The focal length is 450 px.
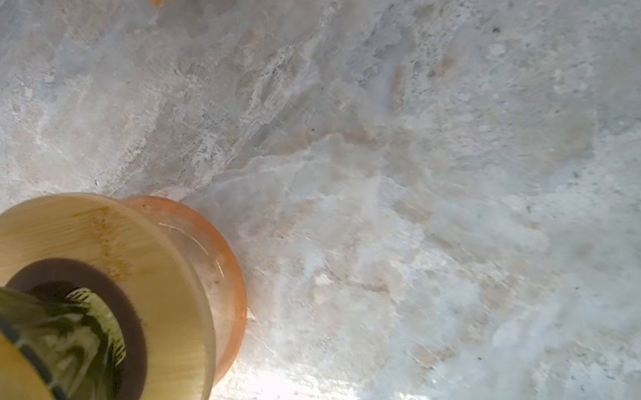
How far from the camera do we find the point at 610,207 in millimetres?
234

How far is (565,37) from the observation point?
9.08 inches

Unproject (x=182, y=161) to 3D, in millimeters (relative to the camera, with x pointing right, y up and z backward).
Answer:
(-75, 20, -232)

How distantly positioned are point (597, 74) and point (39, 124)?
0.891ft

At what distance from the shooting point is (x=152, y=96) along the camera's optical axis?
0.231 m

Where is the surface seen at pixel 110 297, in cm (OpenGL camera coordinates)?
(-6.8, -3.0, -13.3)

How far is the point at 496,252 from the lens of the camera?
0.235 m

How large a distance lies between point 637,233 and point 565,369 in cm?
6.2

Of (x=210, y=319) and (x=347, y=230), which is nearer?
(x=210, y=319)

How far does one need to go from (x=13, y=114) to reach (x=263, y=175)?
0.154 meters

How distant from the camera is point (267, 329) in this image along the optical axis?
9.33 inches

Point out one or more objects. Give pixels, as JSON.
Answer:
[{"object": "dripper", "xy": [82, 338]}]

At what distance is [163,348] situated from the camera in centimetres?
13.5

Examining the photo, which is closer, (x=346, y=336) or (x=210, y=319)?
(x=210, y=319)

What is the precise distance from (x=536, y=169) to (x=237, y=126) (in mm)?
135

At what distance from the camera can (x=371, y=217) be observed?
23.4 cm

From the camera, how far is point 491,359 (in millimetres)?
238
